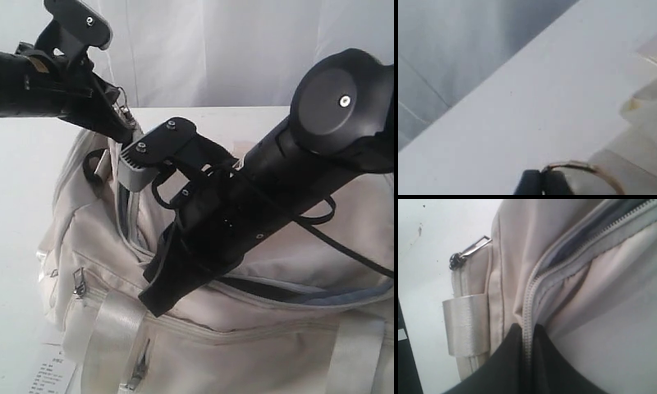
1. Estimate the distance between the camera and the spot at pixel 455,155.
Looks like 440 millimeters.
2. please estimate depth for the spot at pixel 410,10
It's roughly 464 millimeters from the lens.
3. Is the spot at pixel 567,103 nearer the camera than the spot at pixel 481,7, or is it the reverse?
The spot at pixel 567,103 is the nearer one.
4. What's the straight distance from the spot at pixel 562,104 over to the spot at pixel 567,103?
That's roughly 5 millimeters.
5. Please tell me the depth of the spot at pixel 637,72 as seen from the camera.
Somewhere near 402 millimeters.
